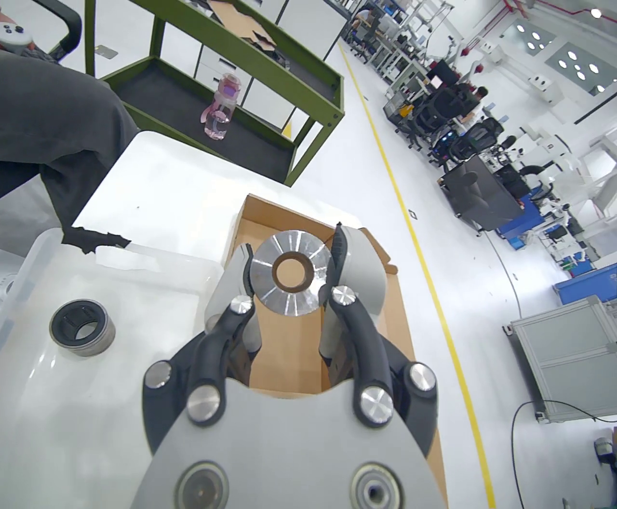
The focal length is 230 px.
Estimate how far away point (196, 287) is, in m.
0.36
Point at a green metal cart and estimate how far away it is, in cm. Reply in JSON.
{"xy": [164, 100], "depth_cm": 80.9}
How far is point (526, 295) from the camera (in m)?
3.35
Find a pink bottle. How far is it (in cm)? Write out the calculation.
Location: (217, 115)
Edge pixels: (209, 136), (232, 74)
Size in pixels = √((232 - 209)² + (136 - 74)²) = 66 px
Real size ≈ 22.3 cm
Distance from the camera = focal length × real size / size in pixels = 230 × 22.3 / 66 = 77.7 cm
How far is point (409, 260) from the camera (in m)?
1.93
